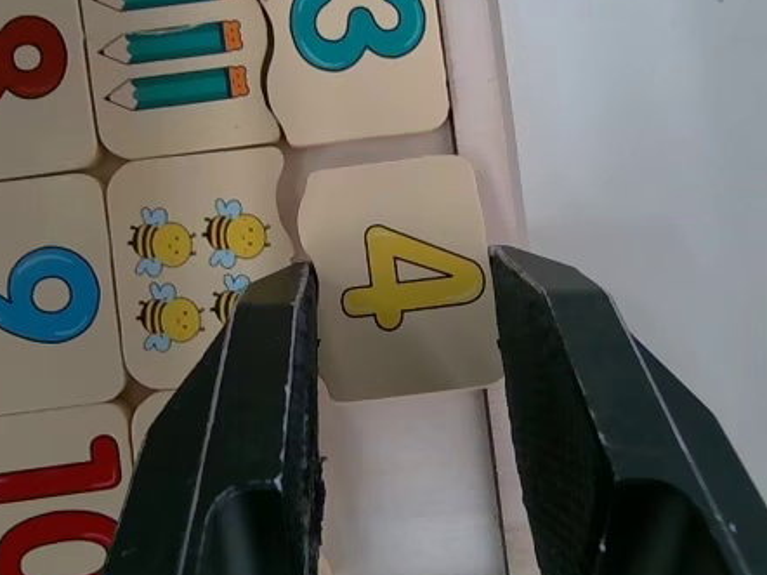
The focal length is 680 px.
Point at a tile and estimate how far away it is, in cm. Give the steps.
Location: (174, 21)
Endpoints: (89, 51), (266, 28)
Apparent size = sqrt((266 - 89)^2 + (51 - 28)^2) = 178 px
True size ≈ 2.8 cm
Distance = focal length * true size / apparent size = 680 * 2.8 / 178 = 10.7 cm
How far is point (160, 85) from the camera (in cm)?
10.5
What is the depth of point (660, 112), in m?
0.112
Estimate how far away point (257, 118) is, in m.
0.106
